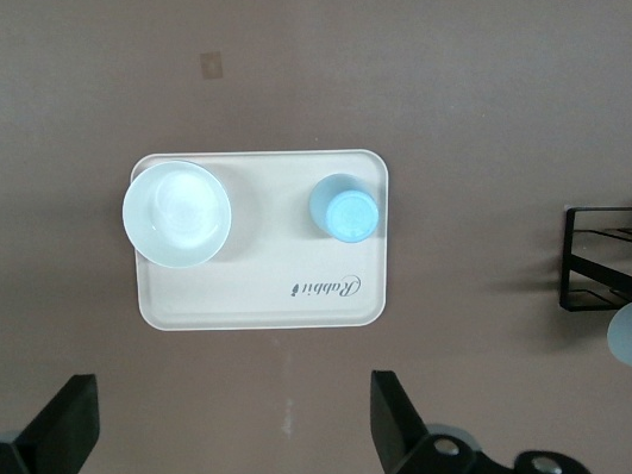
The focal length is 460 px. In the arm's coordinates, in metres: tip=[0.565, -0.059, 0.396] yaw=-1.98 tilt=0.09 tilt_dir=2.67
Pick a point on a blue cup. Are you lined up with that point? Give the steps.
Blue cup: pixel (352, 216)
Where the gripper would land: (258, 200)
Gap right in the picture ≈ 0.095 m
Gap up in the picture ≈ -0.001 m
Picture right, in the arm's axes = (cos(yaw), sin(yaw)) = (cos(-1.98), sin(-1.98)) = (-0.398, -0.917)
Picture up, in the arm's axes = (-sin(yaw), cos(yaw)) = (0.917, -0.398)
Move = gap right × picture right + gap up × picture up = 0.095 × (-0.398, -0.917) + (-0.001) × (0.917, -0.398) = (-0.039, -0.087) m
Goal = tip + move = (0.565, -0.059) + (-0.039, -0.087) = (0.526, -0.146) m
Distance to move = √((-0.039)² + (-0.087)²) = 0.095 m
Lined up (within 0.02 m)? 0.095 ≥ 0.02, so no
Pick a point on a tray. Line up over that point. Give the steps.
Tray: pixel (250, 291)
Where the gripper would land: (258, 200)
Gap right in the picture ≈ -0.013 m
Gap up in the picture ≈ -0.116 m
Picture right, in the arm's axes = (cos(yaw), sin(yaw)) = (cos(-1.98), sin(-1.98)) = (-0.398, -0.917)
Picture up, in the arm's axes = (-sin(yaw), cos(yaw)) = (0.917, -0.398)
Move = gap right × picture right + gap up × picture up = -0.013 × (-0.398, -0.917) + (-0.116) × (0.917, -0.398) = (-0.101, 0.058) m
Goal = tip + move = (0.565, -0.059) + (-0.101, 0.058) = (0.464, -0.001) m
Distance to move = √((-0.101)² + 0.058²) = 0.116 m
Lined up already (within 0.02 m)? 0.116 ≥ 0.02, so no
